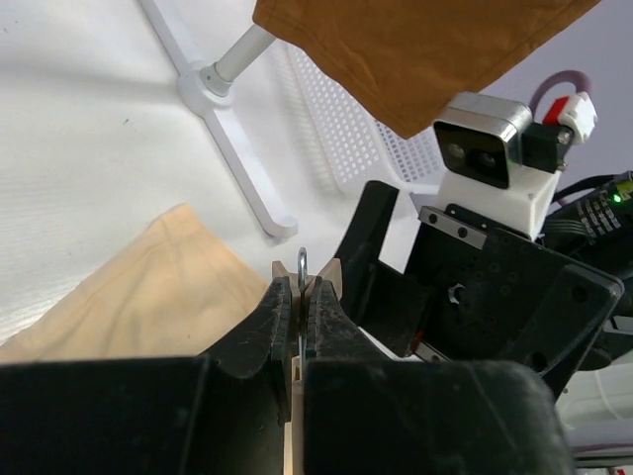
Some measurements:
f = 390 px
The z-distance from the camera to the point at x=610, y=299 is 15.3 cm.
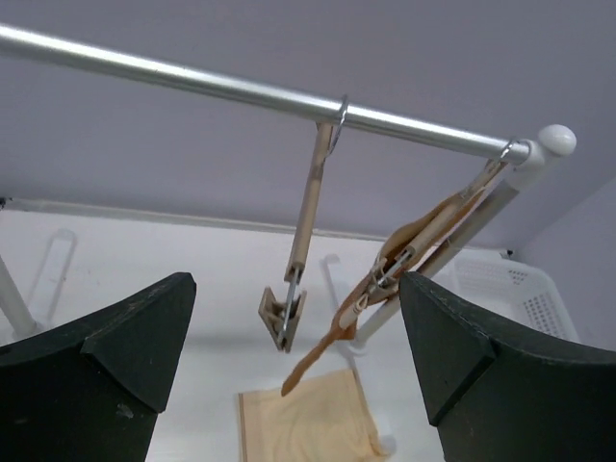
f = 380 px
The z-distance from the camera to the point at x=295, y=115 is 26.1 cm.
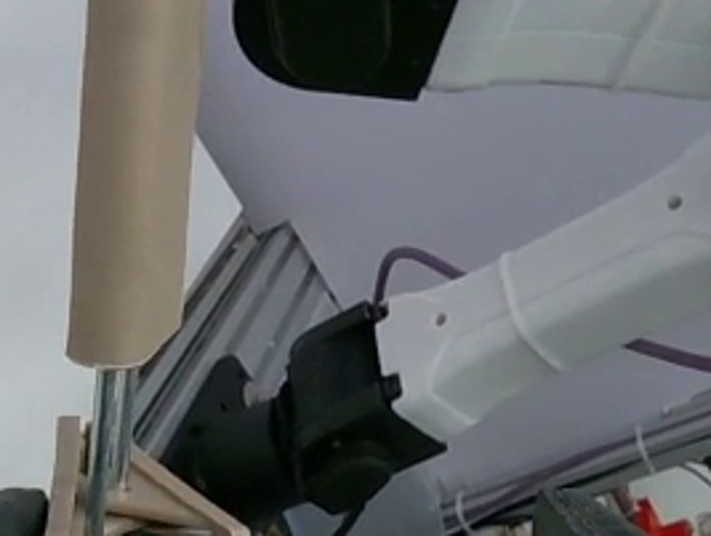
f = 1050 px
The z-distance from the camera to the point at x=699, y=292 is 46.4 cm.
